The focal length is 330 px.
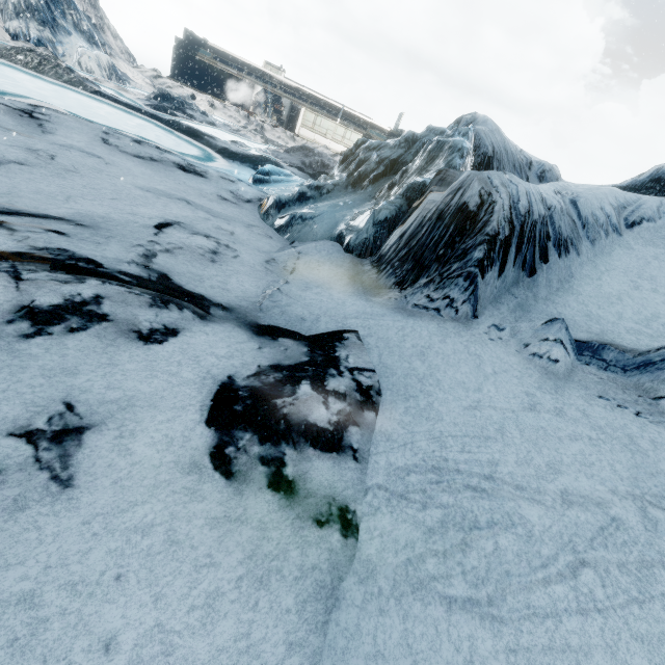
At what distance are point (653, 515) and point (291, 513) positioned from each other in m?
3.10

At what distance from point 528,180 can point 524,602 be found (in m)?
12.0

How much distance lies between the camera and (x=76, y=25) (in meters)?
25.1

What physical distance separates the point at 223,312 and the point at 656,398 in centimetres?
567

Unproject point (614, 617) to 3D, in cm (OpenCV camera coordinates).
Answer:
(196, 198, 230)

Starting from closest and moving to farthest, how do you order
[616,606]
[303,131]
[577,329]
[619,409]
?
[616,606] → [619,409] → [577,329] → [303,131]

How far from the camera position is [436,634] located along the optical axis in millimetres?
2213

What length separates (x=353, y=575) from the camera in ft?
8.18

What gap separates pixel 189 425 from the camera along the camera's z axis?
2988 millimetres

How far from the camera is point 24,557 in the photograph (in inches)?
78.3

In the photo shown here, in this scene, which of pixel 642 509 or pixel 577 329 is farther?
pixel 577 329

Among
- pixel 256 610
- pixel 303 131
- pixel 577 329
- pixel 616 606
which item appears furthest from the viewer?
pixel 303 131

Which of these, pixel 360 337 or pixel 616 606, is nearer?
pixel 616 606

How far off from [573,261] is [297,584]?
7.35m

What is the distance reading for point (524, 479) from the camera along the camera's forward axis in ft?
10.4

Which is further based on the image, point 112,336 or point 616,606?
point 112,336

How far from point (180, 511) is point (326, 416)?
1.54 metres

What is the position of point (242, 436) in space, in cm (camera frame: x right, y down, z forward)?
(-83, 96, 306)

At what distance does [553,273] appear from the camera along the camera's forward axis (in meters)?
6.21

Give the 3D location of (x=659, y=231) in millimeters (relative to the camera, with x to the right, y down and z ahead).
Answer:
(7878, -2442, 8016)

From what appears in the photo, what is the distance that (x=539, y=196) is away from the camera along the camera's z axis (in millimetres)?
6387

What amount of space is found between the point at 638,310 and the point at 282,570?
6.87 m

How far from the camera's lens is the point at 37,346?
2.98 meters
